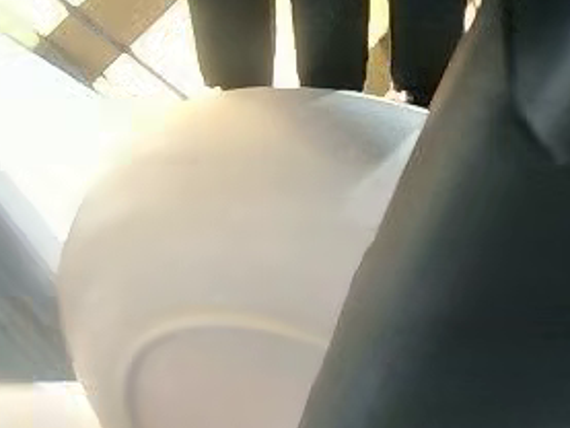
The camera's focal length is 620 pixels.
Depth estimate for the point at 357,134, please. 103 millimeters
I need the depth offset of the point at 89,297 relative to the point at 287,328, please. 20 millimeters
Which is farther away in this picture, the point at 342,149 or the point at 79,311? the point at 79,311
Give me the range from the camera to the point at 552,346. 58 millimeters
What depth would a depth sensor at the camera report for the point at 556,396? 61 millimeters
